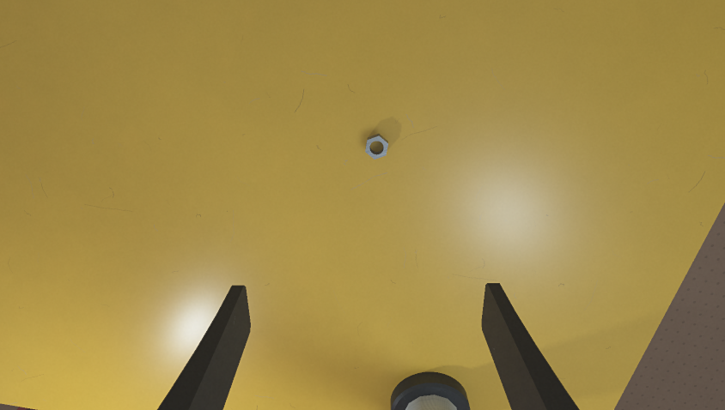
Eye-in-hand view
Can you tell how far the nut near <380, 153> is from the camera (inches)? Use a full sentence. Looking through the camera, the nut near <380, 153> is about 16.3 in away.
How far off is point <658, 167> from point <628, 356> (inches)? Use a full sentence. Point <658, 167> lies at a distance from point <628, 356> of about 8.5 in.
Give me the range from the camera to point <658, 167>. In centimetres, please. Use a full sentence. Relative to the camera, point <658, 167> sits at a depth of 41.9 cm.
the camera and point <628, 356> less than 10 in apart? no
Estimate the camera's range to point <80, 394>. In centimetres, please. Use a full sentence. Point <80, 394> appears at a camera distance of 54.1 cm.
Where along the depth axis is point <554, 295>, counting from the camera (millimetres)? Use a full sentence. In this image, the depth of point <554, 295> is roughly 472 mm.
